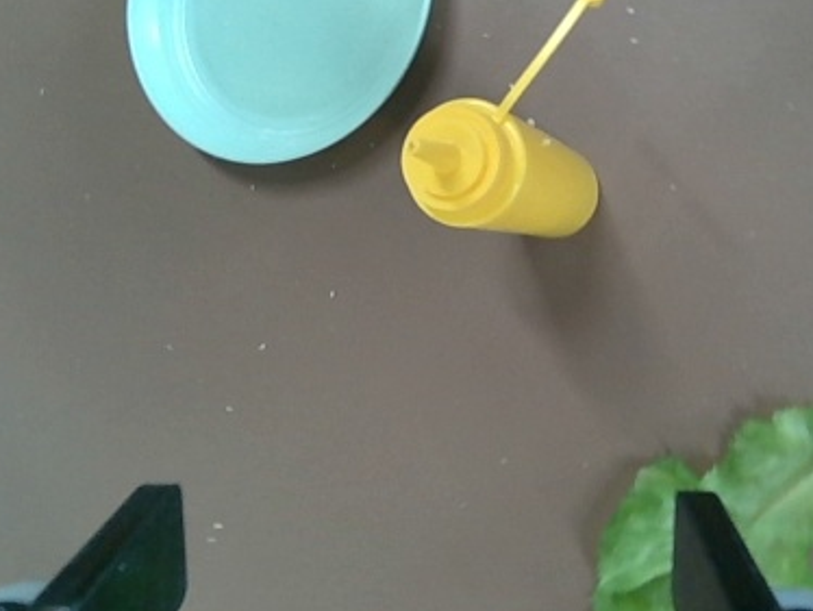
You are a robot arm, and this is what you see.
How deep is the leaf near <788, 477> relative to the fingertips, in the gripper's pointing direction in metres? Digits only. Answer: 0.212
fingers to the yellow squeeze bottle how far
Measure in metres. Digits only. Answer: 0.148
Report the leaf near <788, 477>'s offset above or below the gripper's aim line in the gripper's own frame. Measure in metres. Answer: down: 0.092
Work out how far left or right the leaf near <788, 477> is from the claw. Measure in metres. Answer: right: 0.149
